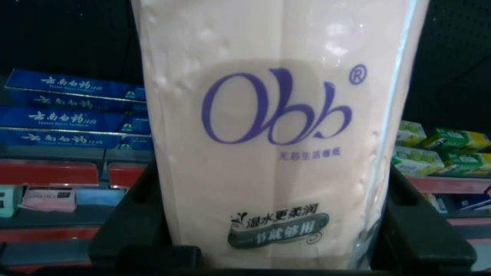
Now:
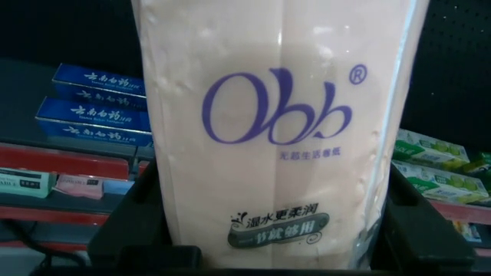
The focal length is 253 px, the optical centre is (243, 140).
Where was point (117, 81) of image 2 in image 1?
[78, 84]
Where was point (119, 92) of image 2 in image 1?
[81, 95]
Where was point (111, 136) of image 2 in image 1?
[76, 140]
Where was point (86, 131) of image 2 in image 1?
[48, 137]
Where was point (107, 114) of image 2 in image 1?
[70, 118]
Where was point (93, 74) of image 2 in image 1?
[50, 78]
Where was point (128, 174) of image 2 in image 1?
[98, 181]
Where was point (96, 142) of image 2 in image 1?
[60, 148]
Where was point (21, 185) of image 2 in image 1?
out of view
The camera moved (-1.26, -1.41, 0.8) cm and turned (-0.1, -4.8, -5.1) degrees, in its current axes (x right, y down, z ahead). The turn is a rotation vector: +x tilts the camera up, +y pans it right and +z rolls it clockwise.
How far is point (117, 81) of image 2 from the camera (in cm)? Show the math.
Match in image 1: (78, 84)
Lens distortion: small
With the camera's turn undone = (78, 84) rotated by (0.1, 4.8, 5.1) degrees = (112, 73)
Disparity in y = 73 − 81 = -8 px, too small to triangulate
Estimated depth ≈ 36.8 cm
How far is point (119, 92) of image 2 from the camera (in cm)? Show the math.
Match in image 1: (81, 95)
Lens distortion: small
With the camera's turn undone = (81, 95) rotated by (0.1, 4.8, 5.1) degrees = (114, 84)
Disparity in y = 84 − 92 = -8 px, too small to triangulate
Estimated depth ≈ 36.3 cm
